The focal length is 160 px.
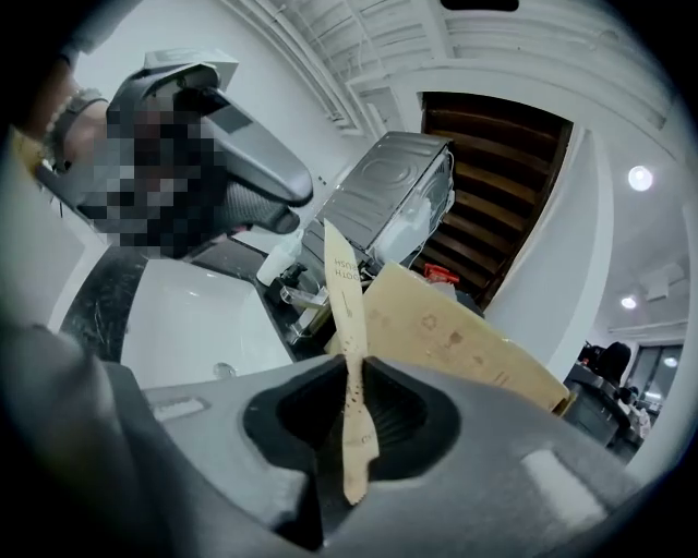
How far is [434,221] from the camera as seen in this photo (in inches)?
39.87

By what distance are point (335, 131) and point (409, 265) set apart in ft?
7.975

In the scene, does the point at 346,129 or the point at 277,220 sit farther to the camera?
the point at 346,129

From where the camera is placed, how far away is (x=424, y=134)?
800mm

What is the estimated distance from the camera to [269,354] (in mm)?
335

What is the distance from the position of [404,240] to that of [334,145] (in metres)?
2.344

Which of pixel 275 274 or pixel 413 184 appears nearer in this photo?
pixel 275 274

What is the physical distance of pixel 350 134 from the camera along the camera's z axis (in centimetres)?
201.3

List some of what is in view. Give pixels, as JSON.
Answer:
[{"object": "paper toothbrush packet", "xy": [345, 278]}]

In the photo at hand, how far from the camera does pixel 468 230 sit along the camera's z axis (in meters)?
1.571

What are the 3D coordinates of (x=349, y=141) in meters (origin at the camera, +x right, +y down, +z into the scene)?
(-0.047, -2.162, 2.268)

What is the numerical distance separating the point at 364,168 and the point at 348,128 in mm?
1735

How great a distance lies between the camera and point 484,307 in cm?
186.3

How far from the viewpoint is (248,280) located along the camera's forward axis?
487 millimetres

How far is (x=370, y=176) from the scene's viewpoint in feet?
2.945

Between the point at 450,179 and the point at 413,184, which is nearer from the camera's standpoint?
the point at 413,184

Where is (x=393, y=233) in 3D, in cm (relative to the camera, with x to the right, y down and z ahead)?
(20.1, -19.1, 78.4)

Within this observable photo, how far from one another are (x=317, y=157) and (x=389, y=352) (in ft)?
8.987
